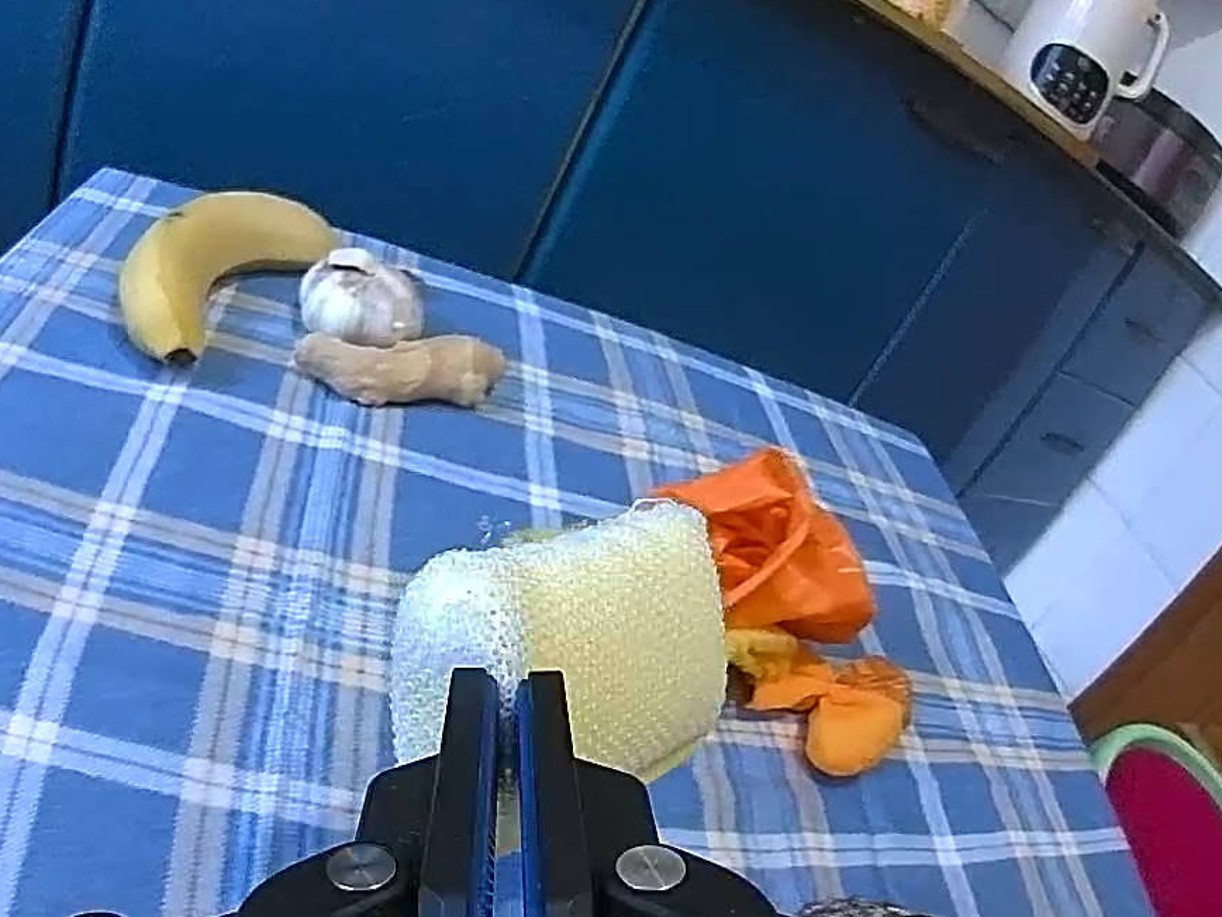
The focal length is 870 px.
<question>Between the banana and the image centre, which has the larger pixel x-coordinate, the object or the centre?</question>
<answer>the centre</answer>
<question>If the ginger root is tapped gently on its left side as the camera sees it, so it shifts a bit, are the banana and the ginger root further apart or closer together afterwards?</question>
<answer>further apart</answer>
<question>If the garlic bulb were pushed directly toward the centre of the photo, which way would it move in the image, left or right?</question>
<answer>right</answer>
